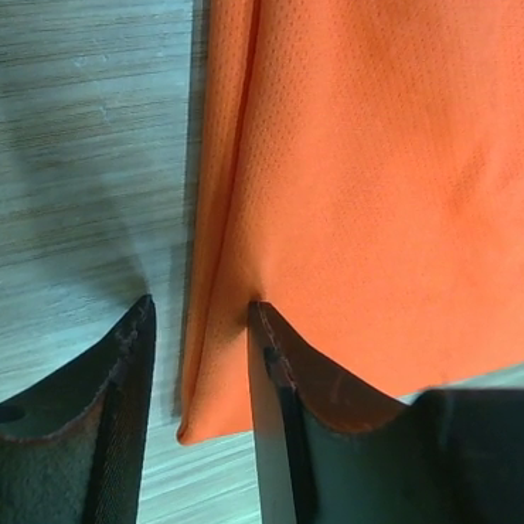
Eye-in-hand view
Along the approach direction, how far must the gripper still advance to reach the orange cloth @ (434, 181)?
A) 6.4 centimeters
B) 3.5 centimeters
B) 3.5 centimeters
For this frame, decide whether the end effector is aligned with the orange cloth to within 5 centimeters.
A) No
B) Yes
A) No
